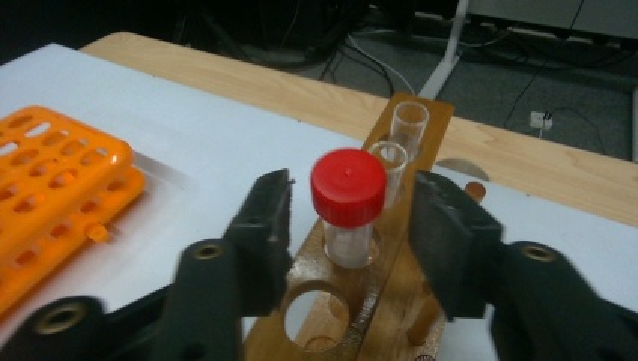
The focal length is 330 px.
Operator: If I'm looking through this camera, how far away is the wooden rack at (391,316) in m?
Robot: 0.176 m
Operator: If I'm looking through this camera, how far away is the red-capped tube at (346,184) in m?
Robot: 0.087 m
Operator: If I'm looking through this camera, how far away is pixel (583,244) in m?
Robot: 0.216 m
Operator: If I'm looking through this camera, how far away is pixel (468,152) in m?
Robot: 0.305 m
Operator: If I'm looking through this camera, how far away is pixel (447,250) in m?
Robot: 0.075 m
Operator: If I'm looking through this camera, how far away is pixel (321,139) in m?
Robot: 0.296 m
